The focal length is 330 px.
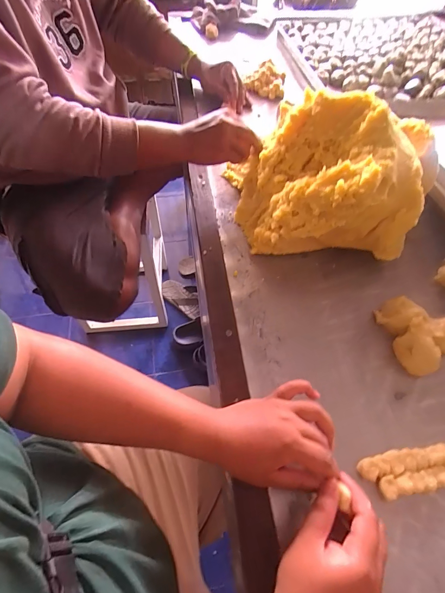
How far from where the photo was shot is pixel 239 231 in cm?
57.0

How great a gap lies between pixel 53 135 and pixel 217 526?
2.028 feet

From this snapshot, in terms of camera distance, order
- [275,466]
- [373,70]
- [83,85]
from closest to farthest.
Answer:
[275,466]
[83,85]
[373,70]

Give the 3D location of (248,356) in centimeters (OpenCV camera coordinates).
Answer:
(3.5, 8.2, 45.2)

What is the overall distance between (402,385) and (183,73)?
79.2 centimetres

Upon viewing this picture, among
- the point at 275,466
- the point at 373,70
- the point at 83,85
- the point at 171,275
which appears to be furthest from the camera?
the point at 171,275

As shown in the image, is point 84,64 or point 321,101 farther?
point 84,64

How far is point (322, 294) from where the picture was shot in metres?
0.51

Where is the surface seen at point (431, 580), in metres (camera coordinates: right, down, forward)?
(0.206, 0.281, 0.329)

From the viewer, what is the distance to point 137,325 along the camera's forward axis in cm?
121.1

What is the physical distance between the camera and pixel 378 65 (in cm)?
82.3

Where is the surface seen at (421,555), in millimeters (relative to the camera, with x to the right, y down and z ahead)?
(202, 264, 339)

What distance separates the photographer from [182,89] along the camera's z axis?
2.675 ft

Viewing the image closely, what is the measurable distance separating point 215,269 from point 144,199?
407mm

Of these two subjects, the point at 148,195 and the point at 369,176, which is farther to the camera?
the point at 148,195

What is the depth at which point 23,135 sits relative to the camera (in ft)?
1.51

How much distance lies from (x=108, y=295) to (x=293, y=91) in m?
0.79

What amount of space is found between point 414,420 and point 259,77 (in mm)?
797

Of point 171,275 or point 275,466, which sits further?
point 171,275

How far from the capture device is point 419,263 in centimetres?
55.0

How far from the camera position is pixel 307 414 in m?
0.36

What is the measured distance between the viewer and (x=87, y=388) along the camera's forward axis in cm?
32.5

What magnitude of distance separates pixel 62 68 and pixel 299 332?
60.4 cm
